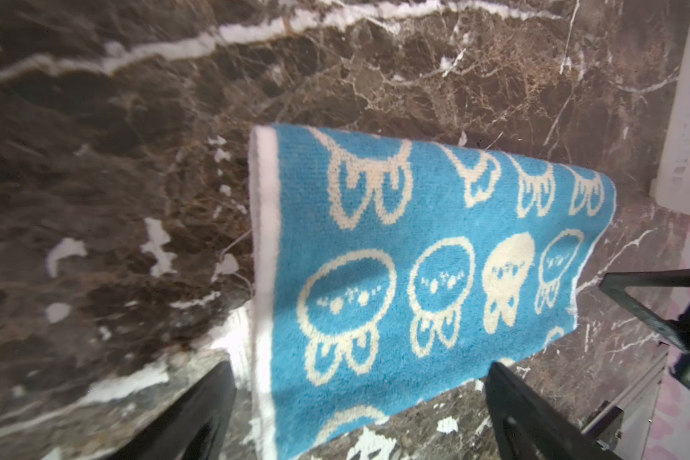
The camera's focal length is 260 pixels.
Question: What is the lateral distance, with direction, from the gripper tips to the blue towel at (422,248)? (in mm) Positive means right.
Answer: 34

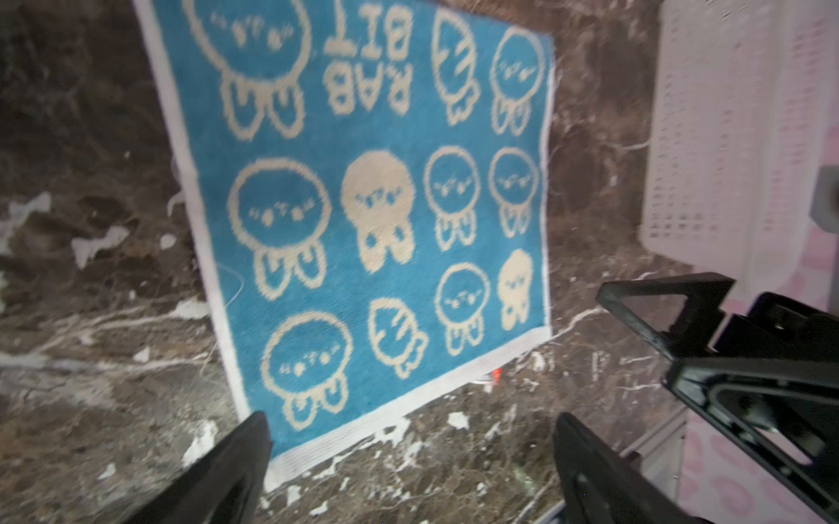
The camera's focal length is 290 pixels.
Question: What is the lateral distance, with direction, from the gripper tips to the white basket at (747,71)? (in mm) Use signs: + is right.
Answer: 318

